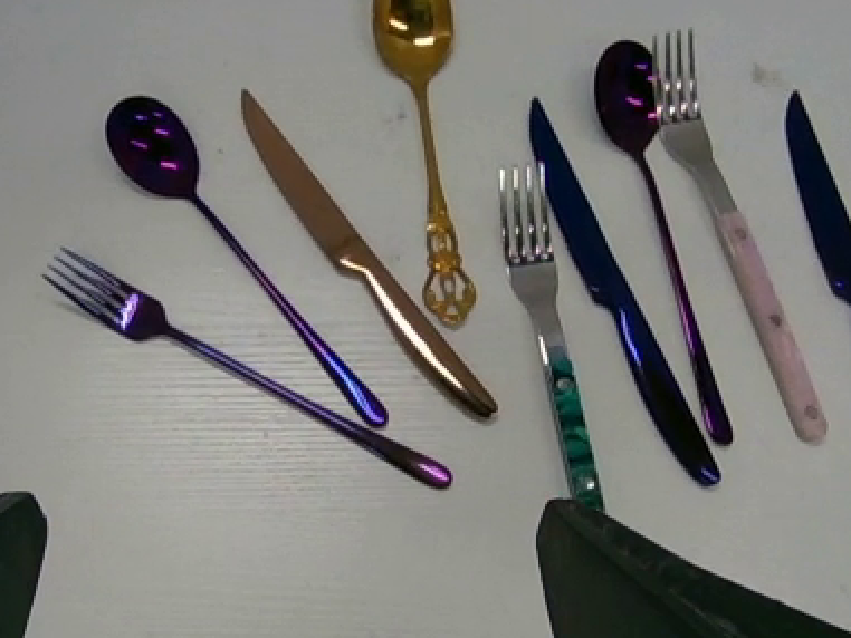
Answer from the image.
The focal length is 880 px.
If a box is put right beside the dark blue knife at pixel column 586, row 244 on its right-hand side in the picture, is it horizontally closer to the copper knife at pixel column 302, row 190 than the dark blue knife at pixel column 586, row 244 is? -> no
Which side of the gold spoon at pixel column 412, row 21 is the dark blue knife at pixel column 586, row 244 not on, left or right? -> left
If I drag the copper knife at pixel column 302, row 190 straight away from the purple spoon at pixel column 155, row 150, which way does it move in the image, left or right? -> right
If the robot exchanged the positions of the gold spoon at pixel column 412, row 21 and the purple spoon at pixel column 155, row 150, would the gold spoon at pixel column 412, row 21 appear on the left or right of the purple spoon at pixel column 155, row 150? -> left
